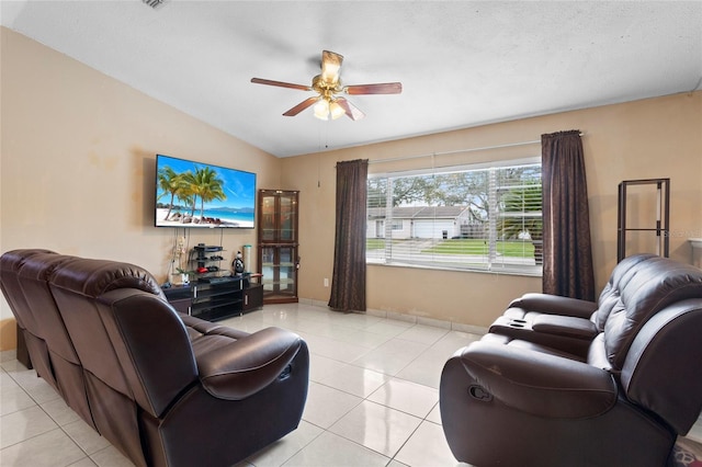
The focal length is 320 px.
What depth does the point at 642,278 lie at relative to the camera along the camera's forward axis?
5.38 ft

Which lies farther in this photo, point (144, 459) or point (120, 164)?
point (120, 164)

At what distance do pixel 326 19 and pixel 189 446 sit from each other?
2726 millimetres

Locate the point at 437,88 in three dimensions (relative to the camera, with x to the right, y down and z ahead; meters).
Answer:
(0.84, -1.43, 3.12)

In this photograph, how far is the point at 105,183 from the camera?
138 inches

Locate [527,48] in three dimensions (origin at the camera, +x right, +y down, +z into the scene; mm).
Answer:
(1356, -1423, 2453)

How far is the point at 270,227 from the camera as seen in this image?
17.5ft

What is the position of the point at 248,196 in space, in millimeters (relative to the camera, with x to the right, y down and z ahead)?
(-1576, -564, 4895)

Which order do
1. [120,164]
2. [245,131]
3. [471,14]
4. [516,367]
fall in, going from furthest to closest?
[245,131] > [120,164] > [471,14] > [516,367]

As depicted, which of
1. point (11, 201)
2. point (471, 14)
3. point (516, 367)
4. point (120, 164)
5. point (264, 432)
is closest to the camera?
point (516, 367)

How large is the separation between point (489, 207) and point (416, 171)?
1.05 meters

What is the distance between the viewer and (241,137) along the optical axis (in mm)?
4906

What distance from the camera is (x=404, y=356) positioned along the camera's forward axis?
10.2 feet

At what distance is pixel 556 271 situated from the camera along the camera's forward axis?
322 cm

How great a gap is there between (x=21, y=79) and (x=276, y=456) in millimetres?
3901

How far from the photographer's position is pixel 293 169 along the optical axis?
18.0ft

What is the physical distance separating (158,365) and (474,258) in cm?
351

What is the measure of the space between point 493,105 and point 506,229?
4.56 ft

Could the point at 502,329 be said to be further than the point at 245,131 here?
No

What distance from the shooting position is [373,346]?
335 centimetres

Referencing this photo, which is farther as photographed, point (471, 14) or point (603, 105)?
point (603, 105)

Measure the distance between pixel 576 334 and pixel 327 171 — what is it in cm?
389

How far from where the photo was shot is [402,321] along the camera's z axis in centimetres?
430
